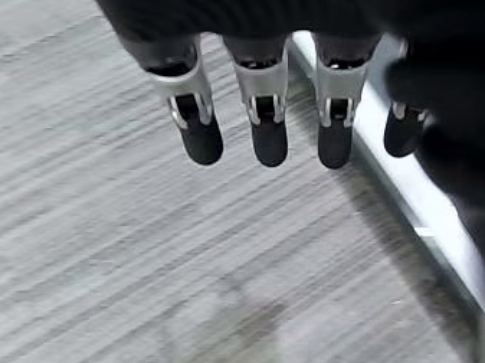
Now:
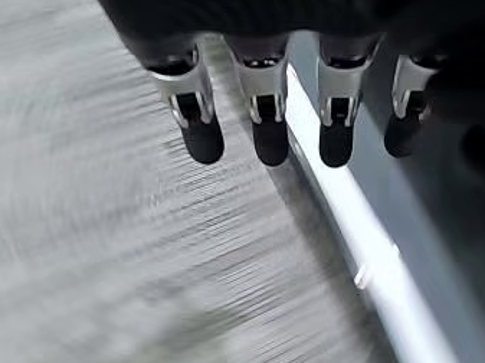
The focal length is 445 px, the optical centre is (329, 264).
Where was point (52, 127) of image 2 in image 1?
[106, 139]
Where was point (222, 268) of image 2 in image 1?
[285, 253]
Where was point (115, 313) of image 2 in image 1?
[193, 309]
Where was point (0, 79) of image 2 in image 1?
[51, 101]
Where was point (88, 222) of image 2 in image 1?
[154, 226]
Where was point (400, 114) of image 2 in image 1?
on the gripper
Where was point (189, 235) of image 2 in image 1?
[249, 225]
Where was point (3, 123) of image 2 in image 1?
[61, 142]
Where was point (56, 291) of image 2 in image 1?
[137, 295]
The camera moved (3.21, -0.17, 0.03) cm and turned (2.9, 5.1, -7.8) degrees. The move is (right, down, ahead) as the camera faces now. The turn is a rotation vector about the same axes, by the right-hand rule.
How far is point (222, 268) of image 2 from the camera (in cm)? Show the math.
Same point in image 1: (285, 253)
Lens distortion: small
Without the rotation = (285, 253) rotated by (-2.9, -5.1, 7.8) degrees = (245, 267)
Disparity in x = 245 - 222 = 23 px
Pixels from centre = 245 - 329 = -84 px
Depth = (focal length * move right - pixels from centre * move ahead) / disparity = (445 * 3.21 - (-84) * 0.03) / 23 = (1428.45 - (-2.52)) / 23 = 1430.97 / 23 = 62.2 cm
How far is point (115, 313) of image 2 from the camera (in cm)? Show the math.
Same point in image 1: (193, 309)
Lens distortion: small
Without the rotation = (193, 309) rotated by (-2.9, -5.1, 7.8) degrees = (141, 311)
Disparity in x = 141 - 115 = 26 px
Pixels from centre = 141 - 329 = -188 px
Depth = (focal length * move right - pixels from centre * move ahead) / disparity = (445 * 3.21 - (-188) * 0.03) / 26 = (1428.45 - (-5.64)) / 26 = 1434.09 / 26 = 55.2 cm
